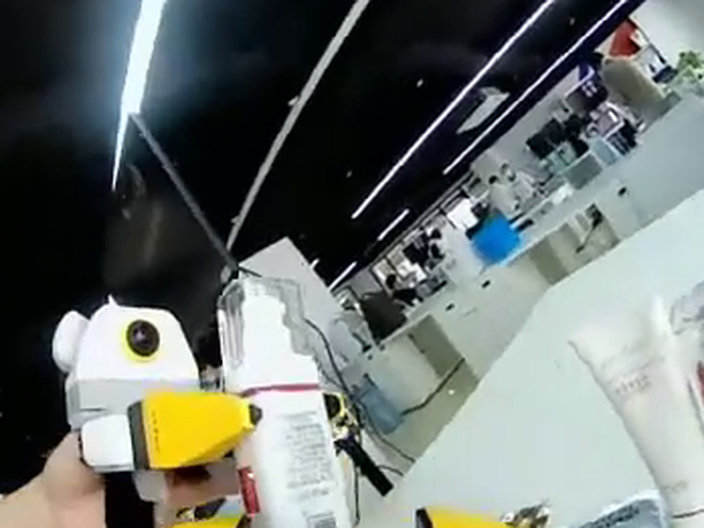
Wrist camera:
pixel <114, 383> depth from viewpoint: 197 mm.
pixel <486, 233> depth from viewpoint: 2927 mm.
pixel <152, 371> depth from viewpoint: 216 mm.
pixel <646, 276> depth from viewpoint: 664 mm.
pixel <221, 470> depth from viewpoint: 196 mm.
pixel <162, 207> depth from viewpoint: 648 mm.
